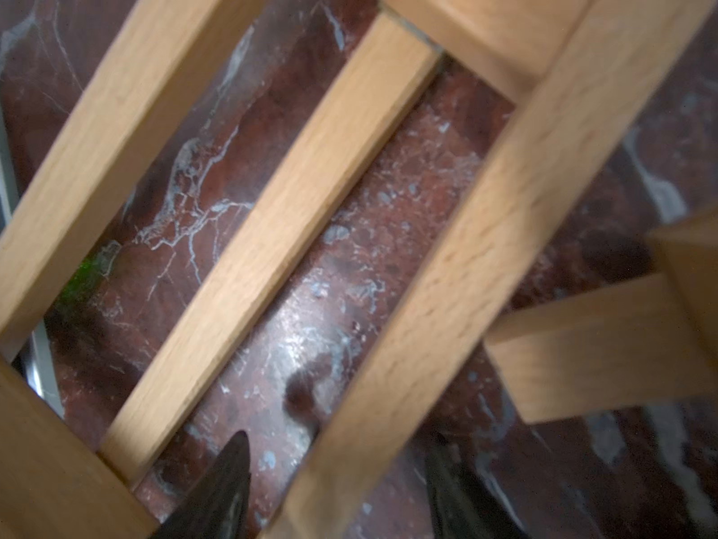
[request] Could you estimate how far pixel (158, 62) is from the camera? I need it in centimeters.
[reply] 7.6 cm.
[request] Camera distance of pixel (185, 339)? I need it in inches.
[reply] 3.9 in.
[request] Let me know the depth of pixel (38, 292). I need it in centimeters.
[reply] 9.7 cm.
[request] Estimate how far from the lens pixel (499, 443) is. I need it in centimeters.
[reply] 9.6 cm.
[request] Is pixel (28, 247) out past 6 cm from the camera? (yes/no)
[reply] Yes.
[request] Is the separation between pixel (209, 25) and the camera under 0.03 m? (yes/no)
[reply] No.
